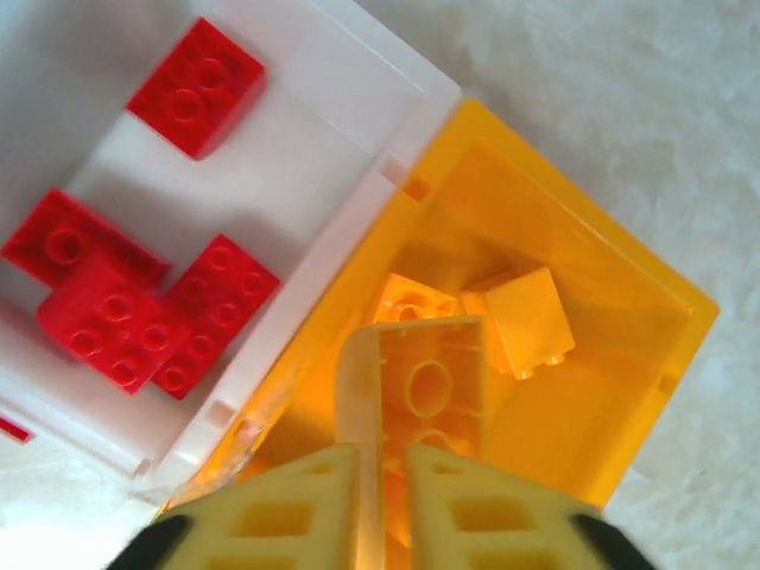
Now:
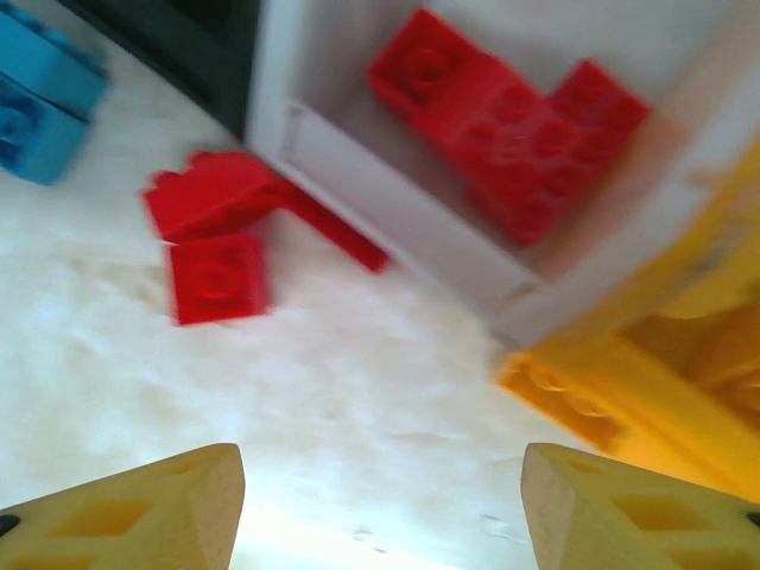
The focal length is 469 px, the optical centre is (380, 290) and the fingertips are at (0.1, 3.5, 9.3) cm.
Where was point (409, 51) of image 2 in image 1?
[46, 229]
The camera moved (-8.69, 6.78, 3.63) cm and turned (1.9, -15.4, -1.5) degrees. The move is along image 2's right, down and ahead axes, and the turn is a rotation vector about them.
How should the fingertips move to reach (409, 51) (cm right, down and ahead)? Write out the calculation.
Match in image 1: (46, 229)
Lens distortion: small
Without the rotation = (46, 229) rotated by (-1.9, 15.4, 1.5) degrees = (211, 246)
Disparity in x = 211 − 409 = -198 px
Pixels from centre = 211 − 380 = -169 px
Depth = (focal length × move right − pixels from centre × move ahead) ÷ disparity = (469 × (-8.69) − (-169) × 3.63) ÷ (-198) = (-4075.61 − (-613.47)) ÷ (-198) = -3462.14 ÷ (-198) = 17.5 cm
Right of the camera = (x − centre x) × depth ÷ focal length = (409 − 380) × 17.5 ÷ 469 = 1.1 cm
Down from the camera = (y − centre y) × depth ÷ focal length = (51 − 290) × 17.5 ÷ 469 = -8.9 cm
From the fingertips = (right, down, depth) − fingertips = (1.1, -8.9, 17.5) − (0.1, 3.5, 9.3) = (1.0, -12.4, 8.2) cm
Would closing now pinch that exact spot? no
